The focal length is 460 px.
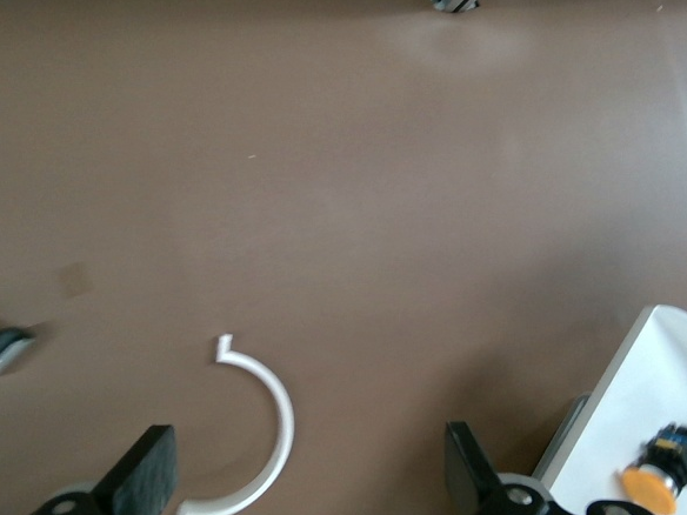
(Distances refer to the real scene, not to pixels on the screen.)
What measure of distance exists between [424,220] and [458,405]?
236 millimetres

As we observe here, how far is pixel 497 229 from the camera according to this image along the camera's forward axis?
0.616 m

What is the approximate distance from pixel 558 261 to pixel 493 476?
1.964 ft

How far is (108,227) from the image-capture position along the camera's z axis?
44.5 centimetres

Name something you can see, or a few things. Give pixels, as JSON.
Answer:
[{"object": "drawer", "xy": [654, 393]}]

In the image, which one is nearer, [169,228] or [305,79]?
[169,228]

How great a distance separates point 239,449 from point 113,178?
11.99 inches

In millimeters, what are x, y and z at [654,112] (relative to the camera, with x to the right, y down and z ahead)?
(517, -242, 756)

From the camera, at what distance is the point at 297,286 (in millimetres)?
509

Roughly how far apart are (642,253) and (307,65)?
586 mm

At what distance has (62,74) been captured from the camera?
44.2cm

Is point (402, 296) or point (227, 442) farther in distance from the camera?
point (402, 296)

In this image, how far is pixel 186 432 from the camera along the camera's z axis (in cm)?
45.3

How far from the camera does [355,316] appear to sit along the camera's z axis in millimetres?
531

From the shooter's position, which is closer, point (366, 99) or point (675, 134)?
point (366, 99)

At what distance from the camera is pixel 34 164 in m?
0.427

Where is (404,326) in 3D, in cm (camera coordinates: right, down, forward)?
(7.3, 8.3, 55.2)

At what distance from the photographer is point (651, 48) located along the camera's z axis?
0.766 metres
